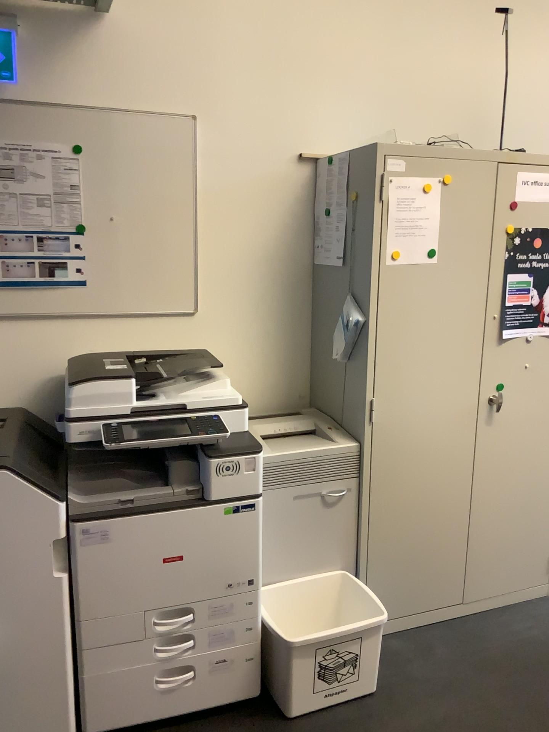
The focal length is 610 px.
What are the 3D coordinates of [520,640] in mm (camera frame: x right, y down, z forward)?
(987, 1129, 2432)

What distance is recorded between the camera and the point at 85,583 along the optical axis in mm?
1803

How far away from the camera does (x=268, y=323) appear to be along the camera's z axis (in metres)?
2.61

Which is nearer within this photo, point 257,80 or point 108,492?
point 108,492

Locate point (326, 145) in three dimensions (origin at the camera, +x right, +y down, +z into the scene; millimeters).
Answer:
(220, -886, 2543)

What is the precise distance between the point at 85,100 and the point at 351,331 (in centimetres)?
127

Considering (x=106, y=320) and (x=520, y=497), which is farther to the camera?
(x=520, y=497)

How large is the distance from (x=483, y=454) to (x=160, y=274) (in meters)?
1.49

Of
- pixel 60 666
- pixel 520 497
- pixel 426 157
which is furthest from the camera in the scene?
pixel 520 497

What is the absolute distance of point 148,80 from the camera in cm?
224

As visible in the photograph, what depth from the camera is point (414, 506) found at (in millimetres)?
2418

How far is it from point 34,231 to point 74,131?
0.38 m

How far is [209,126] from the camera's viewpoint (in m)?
2.35

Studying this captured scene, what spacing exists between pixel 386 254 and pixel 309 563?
1191 mm

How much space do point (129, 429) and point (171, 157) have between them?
1.08 meters

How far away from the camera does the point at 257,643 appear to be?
205cm

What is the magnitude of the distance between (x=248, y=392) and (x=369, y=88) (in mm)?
1379

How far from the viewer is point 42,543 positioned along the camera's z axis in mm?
1738

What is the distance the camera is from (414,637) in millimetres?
2432

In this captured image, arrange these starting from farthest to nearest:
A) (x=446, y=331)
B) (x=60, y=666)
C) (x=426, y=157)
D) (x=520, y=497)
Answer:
(x=520, y=497)
(x=446, y=331)
(x=426, y=157)
(x=60, y=666)

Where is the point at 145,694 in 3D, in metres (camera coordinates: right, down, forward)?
(-0.41, 1.07, 1.93)

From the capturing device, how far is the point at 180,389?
2021mm

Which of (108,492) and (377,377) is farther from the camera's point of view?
(377,377)
